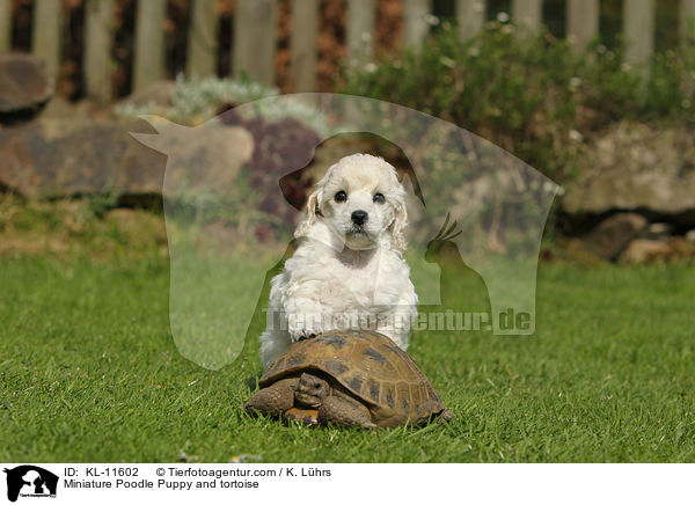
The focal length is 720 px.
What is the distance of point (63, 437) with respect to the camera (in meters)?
2.62

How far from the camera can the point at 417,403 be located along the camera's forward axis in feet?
9.50

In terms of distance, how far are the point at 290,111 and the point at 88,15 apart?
462 cm

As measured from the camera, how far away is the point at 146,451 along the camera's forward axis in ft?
8.37

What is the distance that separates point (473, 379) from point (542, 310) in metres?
2.04

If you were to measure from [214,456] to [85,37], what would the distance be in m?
7.77

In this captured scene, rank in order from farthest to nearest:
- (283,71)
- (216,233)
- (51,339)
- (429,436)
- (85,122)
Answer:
(283,71), (85,122), (216,233), (51,339), (429,436)

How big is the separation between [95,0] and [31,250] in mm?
3515

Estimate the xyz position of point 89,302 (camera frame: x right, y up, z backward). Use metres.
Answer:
(-1.84, -0.36, -5.18)

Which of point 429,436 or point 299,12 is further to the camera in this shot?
point 299,12

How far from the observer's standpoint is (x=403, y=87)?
21.9 ft

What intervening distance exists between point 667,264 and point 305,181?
4839mm

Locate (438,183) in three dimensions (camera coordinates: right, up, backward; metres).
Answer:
(0.62, 0.47, -4.90)

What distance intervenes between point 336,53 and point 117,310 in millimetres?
5751

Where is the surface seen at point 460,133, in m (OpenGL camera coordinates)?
(0.89, 0.93, -5.69)

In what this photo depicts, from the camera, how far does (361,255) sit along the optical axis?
2875mm

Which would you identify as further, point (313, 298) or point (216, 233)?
point (216, 233)

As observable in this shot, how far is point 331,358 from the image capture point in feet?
9.18

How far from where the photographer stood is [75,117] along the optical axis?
8227 millimetres

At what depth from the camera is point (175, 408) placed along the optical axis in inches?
120

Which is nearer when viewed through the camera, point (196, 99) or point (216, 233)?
point (216, 233)

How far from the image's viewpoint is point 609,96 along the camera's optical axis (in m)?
7.59

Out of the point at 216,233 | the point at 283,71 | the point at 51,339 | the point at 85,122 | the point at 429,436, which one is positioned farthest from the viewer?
the point at 283,71
